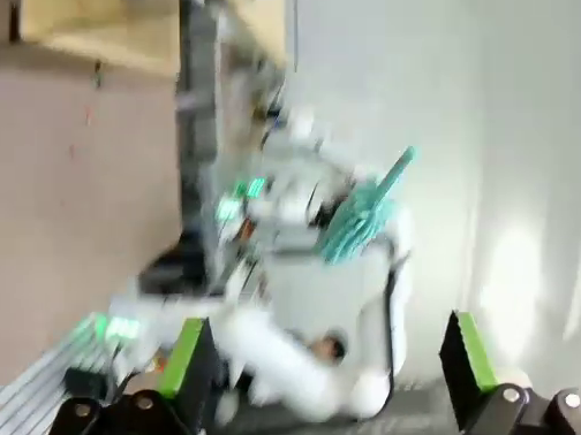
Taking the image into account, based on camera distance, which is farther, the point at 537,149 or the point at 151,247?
the point at 537,149

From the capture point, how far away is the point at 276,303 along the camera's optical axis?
4.11m

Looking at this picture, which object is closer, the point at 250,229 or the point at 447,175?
the point at 250,229

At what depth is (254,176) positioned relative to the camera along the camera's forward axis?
3.01 m

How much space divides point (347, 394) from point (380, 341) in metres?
0.15

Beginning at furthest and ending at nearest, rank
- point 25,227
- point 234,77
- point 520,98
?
point 520,98 → point 234,77 → point 25,227

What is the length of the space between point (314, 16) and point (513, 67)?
5.675ft

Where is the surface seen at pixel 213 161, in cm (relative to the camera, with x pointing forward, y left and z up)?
(204.5, 38.1, 27.8)

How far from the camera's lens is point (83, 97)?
2.064 feet

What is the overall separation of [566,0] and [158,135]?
2354 mm

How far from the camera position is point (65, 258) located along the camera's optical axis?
1.937 feet

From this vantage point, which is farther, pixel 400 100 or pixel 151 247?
pixel 400 100

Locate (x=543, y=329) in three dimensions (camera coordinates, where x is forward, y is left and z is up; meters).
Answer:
(2.285, -1.629, -0.727)

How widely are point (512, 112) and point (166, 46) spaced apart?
9.475 feet

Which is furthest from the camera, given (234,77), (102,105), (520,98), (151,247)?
(520,98)

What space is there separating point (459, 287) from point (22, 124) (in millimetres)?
3900

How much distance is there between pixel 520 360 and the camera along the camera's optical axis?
8.381 ft

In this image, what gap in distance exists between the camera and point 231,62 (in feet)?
6.75

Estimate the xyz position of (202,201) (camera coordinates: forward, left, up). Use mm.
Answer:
(2080, 445, 78)

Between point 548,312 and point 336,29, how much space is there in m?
2.78

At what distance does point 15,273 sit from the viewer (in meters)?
0.47

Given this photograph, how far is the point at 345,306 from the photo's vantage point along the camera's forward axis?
403.0cm

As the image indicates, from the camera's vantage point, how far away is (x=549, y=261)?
2274mm
